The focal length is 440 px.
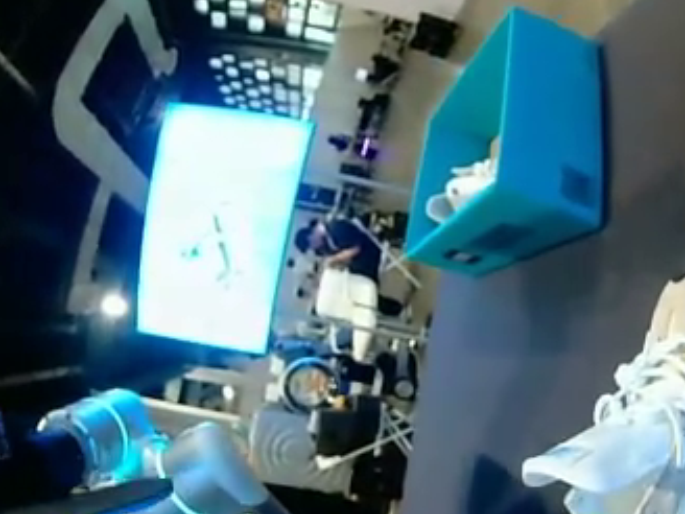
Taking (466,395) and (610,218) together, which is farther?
(466,395)

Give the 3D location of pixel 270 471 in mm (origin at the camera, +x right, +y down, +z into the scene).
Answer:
(-596, 1577, 3025)

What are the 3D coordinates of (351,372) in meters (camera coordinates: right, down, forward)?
(0.071, 0.966, 3.595)

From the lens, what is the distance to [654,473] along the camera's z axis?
0.165 m

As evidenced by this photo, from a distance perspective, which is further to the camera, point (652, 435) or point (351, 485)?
point (351, 485)

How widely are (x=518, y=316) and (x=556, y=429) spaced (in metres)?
0.196

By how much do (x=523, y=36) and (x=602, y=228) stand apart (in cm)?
27.0

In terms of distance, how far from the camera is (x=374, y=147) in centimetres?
641.0

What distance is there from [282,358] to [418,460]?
2.722 meters

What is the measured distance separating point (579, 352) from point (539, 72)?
345 mm

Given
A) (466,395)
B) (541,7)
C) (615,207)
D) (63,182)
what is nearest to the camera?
(615,207)

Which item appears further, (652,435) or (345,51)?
(345,51)

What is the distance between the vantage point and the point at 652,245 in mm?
347

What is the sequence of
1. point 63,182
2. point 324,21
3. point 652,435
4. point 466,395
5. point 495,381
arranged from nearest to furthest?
point 652,435 → point 495,381 → point 466,395 → point 63,182 → point 324,21

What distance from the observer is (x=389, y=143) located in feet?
20.371

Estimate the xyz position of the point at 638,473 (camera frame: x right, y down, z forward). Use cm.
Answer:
(14.5, 10.1, 16.1)

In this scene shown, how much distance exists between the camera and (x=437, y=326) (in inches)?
37.13

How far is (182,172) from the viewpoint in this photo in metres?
1.740

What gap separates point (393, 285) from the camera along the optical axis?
4308mm

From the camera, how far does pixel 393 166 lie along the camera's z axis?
232.07 inches

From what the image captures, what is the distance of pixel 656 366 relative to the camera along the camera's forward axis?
220 millimetres

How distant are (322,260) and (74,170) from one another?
12.325ft

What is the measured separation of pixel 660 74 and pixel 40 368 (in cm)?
635.0
